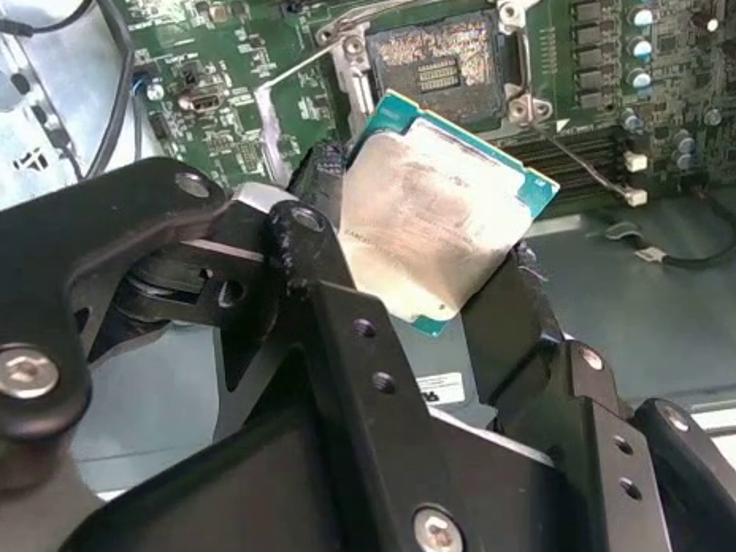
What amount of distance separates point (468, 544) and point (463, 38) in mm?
257

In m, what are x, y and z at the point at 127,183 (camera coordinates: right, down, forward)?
(-0.036, -0.014, 0.094)

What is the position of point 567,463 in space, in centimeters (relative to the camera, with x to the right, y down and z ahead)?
(2.9, 2.7, 9.2)

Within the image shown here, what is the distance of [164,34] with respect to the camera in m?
0.285

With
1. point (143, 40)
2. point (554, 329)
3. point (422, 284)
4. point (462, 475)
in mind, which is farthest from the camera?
point (143, 40)

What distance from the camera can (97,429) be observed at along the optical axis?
287 millimetres

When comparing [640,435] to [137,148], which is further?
[137,148]

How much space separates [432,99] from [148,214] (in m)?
0.228

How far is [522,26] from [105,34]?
19.5 cm

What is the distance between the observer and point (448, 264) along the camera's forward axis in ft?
0.484

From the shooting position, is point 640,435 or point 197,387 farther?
point 197,387

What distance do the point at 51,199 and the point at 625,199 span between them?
0.956ft

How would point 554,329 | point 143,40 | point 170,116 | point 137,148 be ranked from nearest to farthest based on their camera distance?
point 554,329 → point 143,40 → point 170,116 → point 137,148

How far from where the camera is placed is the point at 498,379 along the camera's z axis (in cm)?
13.0

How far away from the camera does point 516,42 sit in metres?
0.282

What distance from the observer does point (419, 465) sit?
0.228ft

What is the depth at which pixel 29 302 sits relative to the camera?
6.8 centimetres

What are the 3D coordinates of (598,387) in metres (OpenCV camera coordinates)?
(0.041, 0.020, 0.111)

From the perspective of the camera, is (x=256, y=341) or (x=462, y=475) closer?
(x=462, y=475)

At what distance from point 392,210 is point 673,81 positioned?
0.724 feet

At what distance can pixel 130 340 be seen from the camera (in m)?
0.096

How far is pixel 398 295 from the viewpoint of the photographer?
0.153 metres
